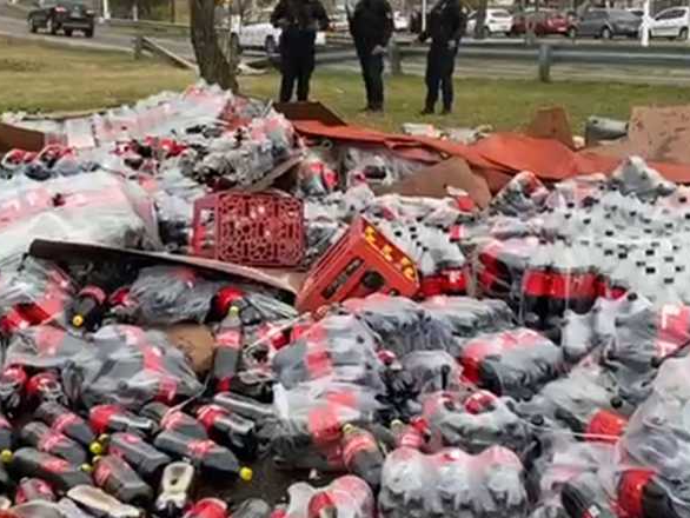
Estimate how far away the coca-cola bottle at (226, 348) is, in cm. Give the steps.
Opposite edges: (231, 305), (223, 391)
Physical span ~ 32.7 cm
Apparent span = sqrt((231 - 223)**2 + (391 - 305)**2) = 86 px
Focal length ~ 1110 px
Distance = focal length * physical span / apparent span = 1110 * 32.7 / 86 = 422.1 cm
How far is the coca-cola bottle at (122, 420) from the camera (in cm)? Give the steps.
Opposite edges: (88, 417), (156, 423)
Physical span ~ 22.9 cm
Apparent span = sqrt((156 - 88)**2 + (423 - 417)**2) = 68 px
Distance = focal length * physical span / apparent span = 1110 * 22.9 / 68 = 373.8 cm
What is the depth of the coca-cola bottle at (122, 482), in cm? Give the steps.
Opposite edges: (95, 461), (148, 500)
Physical span ~ 19.8 cm
Apparent span = sqrt((148 - 95)**2 + (500 - 461)**2) = 66 px
Distance = focal length * physical span / apparent span = 1110 * 19.8 / 66 = 333.0 cm
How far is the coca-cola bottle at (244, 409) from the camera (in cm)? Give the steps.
Opposite edges: (213, 396), (275, 416)
Physical span ~ 22.4 cm
Apparent span = sqrt((275 - 213)**2 + (416 - 396)**2) = 65 px
Distance = focal length * physical span / apparent span = 1110 * 22.4 / 65 = 382.5 cm
